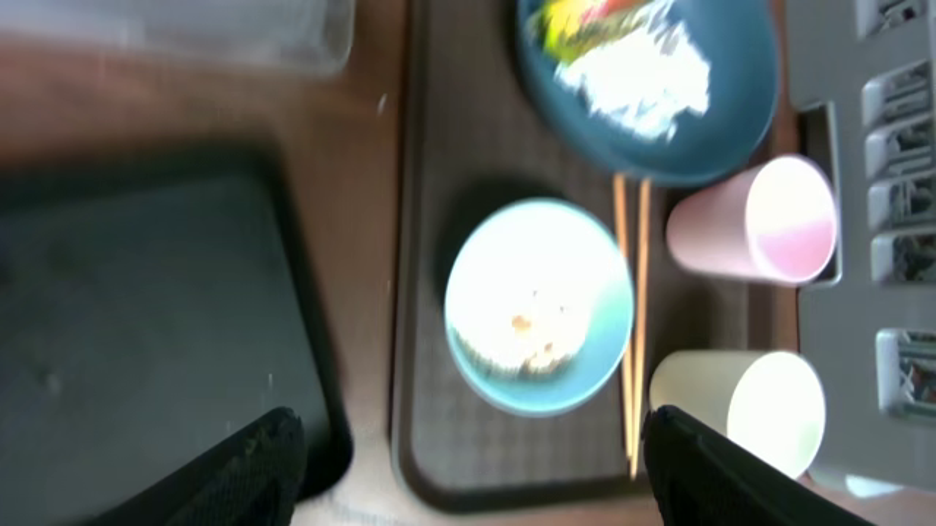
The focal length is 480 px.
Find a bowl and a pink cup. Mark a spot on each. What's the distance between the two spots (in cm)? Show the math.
Bowl: pixel (541, 246), depth ≈ 30.8 cm
Pink cup: pixel (752, 231), depth ≈ 27.7 cm
Gap across the image ≈ 11.9 cm
Depth gap = 30.8 − 27.7 = 3.1 cm
Straight-line distance = √(gap across the image² + depth gap²) = √(11.9² + 3.1²) = 12.3 cm
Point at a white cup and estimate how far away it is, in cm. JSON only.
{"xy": [749, 393], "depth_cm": 27.2}
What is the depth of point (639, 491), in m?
0.338
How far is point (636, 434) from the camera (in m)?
0.343
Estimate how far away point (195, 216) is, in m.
0.261
